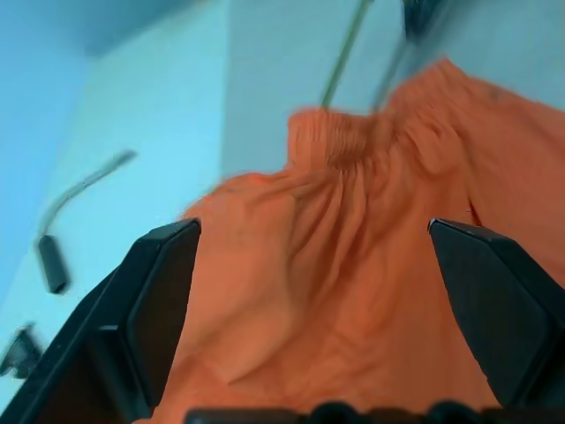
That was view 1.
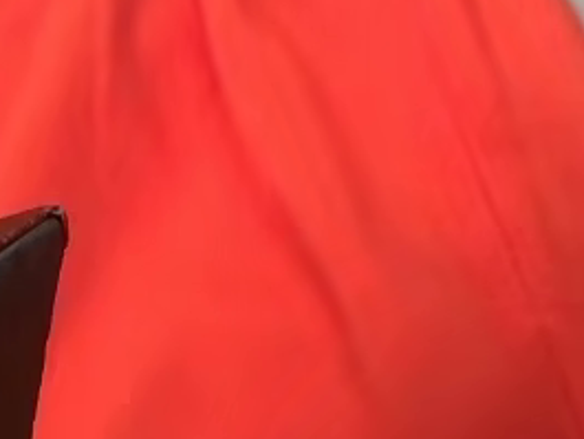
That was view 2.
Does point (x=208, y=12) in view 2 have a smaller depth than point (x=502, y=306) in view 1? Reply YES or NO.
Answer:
NO
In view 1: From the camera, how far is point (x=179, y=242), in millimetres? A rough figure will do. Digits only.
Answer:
85
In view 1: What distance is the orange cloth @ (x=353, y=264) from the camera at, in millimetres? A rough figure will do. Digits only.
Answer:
268
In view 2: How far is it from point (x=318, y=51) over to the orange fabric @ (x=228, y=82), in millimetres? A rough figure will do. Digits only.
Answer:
24
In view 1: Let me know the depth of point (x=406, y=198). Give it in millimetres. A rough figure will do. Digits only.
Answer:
269
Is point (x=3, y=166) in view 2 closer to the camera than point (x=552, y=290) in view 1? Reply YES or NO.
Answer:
NO
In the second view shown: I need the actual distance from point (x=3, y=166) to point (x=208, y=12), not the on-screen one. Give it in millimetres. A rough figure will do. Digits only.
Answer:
64
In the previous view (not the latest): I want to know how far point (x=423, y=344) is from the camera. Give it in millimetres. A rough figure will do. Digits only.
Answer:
227
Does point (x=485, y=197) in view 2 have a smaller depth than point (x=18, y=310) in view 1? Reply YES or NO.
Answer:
YES
